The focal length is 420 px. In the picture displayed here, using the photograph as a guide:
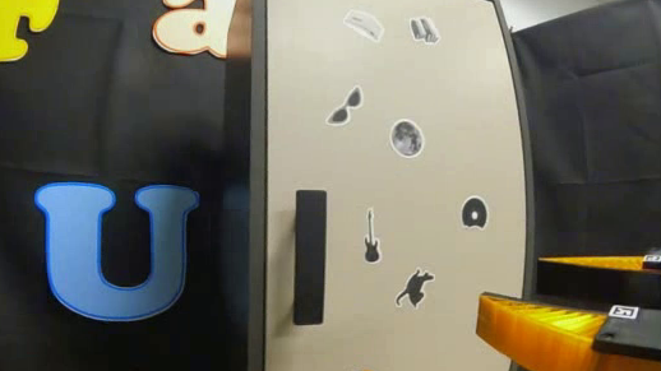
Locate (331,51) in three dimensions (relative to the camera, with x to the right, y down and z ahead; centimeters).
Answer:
(0.6, -17.6, 45.3)

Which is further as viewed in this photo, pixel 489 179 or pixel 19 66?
pixel 19 66

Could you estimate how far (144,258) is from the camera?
741mm

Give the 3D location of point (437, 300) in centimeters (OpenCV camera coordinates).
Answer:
(13.2, 15.3, 46.2)

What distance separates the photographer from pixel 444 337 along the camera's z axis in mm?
463

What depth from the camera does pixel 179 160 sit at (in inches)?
31.72

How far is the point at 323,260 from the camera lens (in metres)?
0.383

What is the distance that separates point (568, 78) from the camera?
121.5cm

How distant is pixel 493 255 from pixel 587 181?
88.6cm

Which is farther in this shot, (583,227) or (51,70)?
(583,227)

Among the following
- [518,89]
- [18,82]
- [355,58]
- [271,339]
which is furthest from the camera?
[18,82]

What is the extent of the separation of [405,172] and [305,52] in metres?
0.191

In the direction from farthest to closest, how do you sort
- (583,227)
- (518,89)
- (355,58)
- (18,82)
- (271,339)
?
(583,227), (18,82), (518,89), (355,58), (271,339)

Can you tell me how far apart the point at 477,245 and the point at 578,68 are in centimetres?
111.3

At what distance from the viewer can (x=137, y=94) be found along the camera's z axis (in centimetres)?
77.7

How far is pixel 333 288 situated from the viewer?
0.421 metres

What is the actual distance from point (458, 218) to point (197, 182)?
55.2cm

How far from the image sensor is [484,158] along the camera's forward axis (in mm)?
505

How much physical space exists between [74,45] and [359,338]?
849 millimetres

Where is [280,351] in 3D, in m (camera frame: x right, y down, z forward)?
(-0.046, 0.197, 0.394)

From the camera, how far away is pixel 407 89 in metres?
0.479

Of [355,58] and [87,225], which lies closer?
[355,58]

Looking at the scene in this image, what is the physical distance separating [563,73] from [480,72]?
3.231 ft
